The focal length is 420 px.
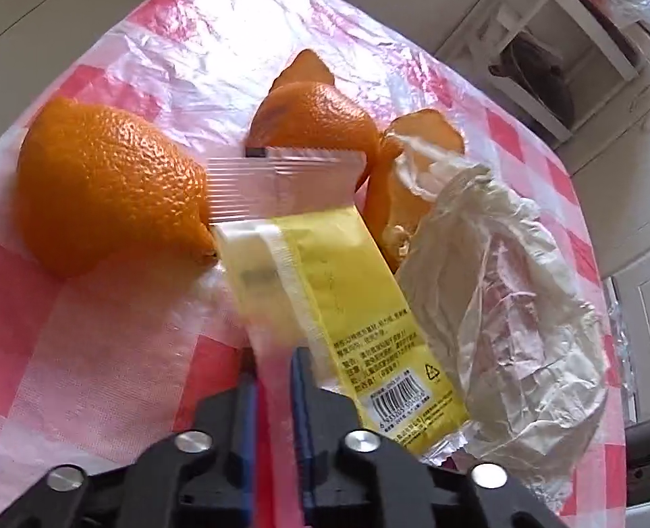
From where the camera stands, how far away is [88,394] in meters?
0.12

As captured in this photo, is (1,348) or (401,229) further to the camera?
(401,229)

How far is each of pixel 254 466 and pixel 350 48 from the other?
34.3 cm

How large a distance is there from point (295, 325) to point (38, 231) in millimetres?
95

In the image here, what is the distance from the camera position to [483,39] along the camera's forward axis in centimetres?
91.9

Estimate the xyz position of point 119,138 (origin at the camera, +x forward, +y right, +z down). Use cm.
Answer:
(12.7, -7.0, -4.4)

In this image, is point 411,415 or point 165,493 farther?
point 411,415

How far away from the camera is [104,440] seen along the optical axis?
0.11m

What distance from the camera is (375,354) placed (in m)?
0.14

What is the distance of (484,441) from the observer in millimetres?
148

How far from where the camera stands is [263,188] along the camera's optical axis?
14.6cm

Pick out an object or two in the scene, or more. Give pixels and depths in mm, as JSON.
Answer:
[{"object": "yellow wrapper", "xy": [339, 303], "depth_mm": 139}]

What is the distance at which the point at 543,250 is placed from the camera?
0.18 metres

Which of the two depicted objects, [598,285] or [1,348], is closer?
[1,348]

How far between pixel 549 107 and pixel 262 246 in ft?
3.66

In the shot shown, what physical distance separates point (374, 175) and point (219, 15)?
0.582ft

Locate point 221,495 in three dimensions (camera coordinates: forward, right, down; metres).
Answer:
(0.065, -0.017, 0.042)

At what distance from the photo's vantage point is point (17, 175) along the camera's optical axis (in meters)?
0.12
